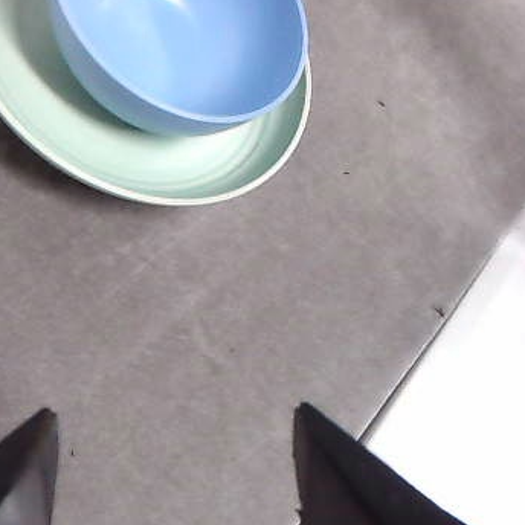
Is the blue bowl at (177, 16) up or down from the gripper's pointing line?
Shift up.
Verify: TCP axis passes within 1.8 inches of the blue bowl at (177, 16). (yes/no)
No.
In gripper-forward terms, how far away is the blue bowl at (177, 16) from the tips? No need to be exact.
Something like 35 centimetres.
